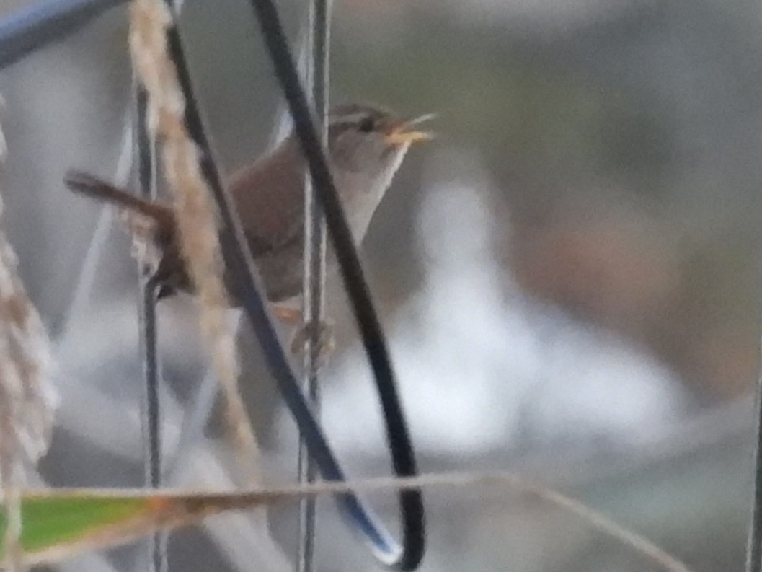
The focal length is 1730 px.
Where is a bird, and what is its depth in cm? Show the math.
Pixel: (283, 200)
Edge pixels: (156, 247), (430, 136)
Apparent size = sqrt((430 - 156)^2 + (247 - 136)^2) = 296 px
Real size ≈ 7.8 cm
Depth = focal length * real size / apparent size = 1730 * 7.8 / 296 = 45.6 cm
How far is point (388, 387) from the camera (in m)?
0.31
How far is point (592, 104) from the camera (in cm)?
66.6
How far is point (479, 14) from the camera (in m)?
0.67
